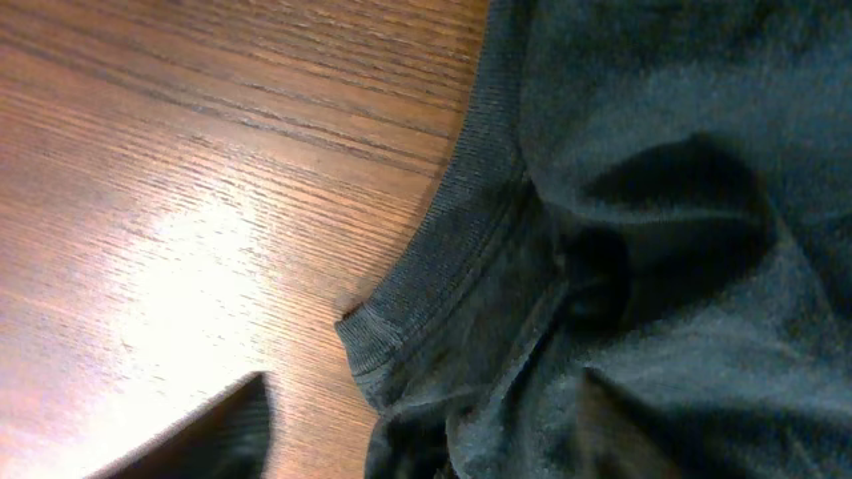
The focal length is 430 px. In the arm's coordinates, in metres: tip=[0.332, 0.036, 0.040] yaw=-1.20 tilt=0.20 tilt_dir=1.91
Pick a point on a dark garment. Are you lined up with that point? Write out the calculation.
Dark garment: pixel (631, 246)
Spot straight below the gripper: (455, 283)
Gap right in the picture ≈ 0.049 m
Gap up in the picture ≈ 0.018 m
Picture right, in the arm's axes = (cos(yaw), sin(yaw)) = (cos(-1.20), sin(-1.20)) = (0.362, -0.932)
Picture up, in the arm's axes = (-sin(yaw), cos(yaw)) = (0.932, 0.362)
Move = gap right * picture right + gap up * picture up = 0.049 * (0.362, -0.932) + 0.018 * (0.932, 0.362) = (0.035, -0.039) m
New position = tip + move = (0.332, 0.036) + (0.035, -0.039) = (0.367, -0.003) m
Distance to move = sqrt(0.035^2 + (-0.039)^2) = 0.052 m
Lined up (within 0.02 m)? 0.052 >= 0.02, so no
